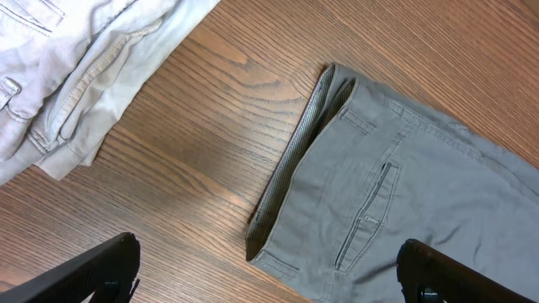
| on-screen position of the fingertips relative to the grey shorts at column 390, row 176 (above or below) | Below. |
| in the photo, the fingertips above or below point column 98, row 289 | Above. |
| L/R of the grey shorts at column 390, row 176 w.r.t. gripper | Right. |
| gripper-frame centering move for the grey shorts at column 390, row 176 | Right 141 millimeters / down 95 millimeters. |
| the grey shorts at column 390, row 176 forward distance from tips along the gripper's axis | 206 millimeters. |
